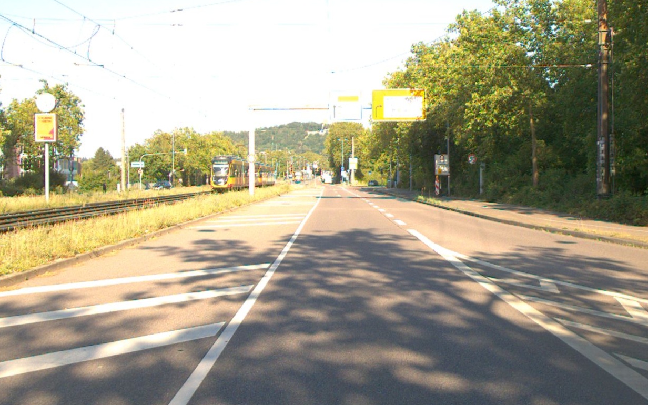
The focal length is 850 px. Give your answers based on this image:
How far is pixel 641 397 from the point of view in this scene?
19.6 ft

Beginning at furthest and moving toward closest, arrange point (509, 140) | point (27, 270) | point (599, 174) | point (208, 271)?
point (509, 140), point (599, 174), point (208, 271), point (27, 270)

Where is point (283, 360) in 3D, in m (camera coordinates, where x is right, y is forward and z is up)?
(-0.34, 7.35, -1.29)

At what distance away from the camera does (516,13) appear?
4524cm

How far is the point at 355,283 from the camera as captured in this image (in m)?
12.7

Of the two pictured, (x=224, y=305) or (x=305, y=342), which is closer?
(x=305, y=342)

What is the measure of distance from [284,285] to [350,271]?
2.29m

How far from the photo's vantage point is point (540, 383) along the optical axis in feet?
21.1

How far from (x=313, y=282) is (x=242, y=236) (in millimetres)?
10010

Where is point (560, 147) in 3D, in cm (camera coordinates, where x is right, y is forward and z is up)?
(1498, 5296, 330)

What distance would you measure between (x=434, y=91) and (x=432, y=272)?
138ft

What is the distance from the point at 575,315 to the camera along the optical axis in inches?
389

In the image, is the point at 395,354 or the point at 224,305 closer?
the point at 395,354

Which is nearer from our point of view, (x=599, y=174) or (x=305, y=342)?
(x=305, y=342)

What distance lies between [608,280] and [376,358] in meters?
7.63

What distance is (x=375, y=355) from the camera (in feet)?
24.5

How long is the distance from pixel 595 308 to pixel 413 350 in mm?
3820

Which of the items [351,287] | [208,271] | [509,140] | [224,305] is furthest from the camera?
[509,140]

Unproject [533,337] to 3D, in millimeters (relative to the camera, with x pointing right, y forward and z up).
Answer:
(2052, 8270, -1266)

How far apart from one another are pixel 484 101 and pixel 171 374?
4126 centimetres

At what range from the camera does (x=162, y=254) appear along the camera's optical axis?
674 inches

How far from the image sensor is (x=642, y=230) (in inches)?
947

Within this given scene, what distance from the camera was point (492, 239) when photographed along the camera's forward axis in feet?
73.0
